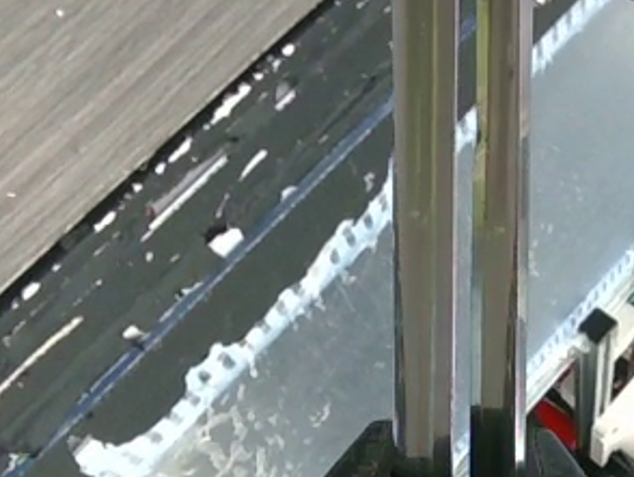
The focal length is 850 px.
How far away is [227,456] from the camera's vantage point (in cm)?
41.8

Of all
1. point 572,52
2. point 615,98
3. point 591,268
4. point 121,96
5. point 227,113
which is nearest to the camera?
point 121,96

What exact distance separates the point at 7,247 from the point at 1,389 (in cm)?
5.7

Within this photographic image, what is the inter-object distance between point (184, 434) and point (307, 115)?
6.03 inches

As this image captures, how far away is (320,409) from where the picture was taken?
0.463 m

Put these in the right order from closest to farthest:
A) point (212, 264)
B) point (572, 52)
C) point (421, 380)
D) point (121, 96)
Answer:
point (421, 380)
point (121, 96)
point (212, 264)
point (572, 52)

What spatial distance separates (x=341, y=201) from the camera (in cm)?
36.4

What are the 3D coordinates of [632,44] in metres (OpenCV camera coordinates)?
(0.183, -0.113, 0.483)

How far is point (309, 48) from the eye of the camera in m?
0.305

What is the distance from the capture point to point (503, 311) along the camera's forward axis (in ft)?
0.371

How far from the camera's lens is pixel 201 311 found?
0.340m

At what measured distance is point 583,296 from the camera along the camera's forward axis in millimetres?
700

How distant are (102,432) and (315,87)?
15.5cm

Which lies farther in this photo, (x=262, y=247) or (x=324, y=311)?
(x=324, y=311)

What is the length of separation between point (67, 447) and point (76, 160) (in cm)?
12.3

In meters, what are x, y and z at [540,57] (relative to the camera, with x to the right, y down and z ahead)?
(0.109, -0.089, 0.414)

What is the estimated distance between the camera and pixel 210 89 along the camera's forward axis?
0.285 meters

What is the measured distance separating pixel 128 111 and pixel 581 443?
88.4 cm

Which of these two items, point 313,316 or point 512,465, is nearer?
point 512,465

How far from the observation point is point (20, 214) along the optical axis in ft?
0.857

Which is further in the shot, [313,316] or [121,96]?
[313,316]

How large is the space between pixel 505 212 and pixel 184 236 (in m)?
0.214

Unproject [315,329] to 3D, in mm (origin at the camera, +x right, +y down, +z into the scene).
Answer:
(0, 44, 410)
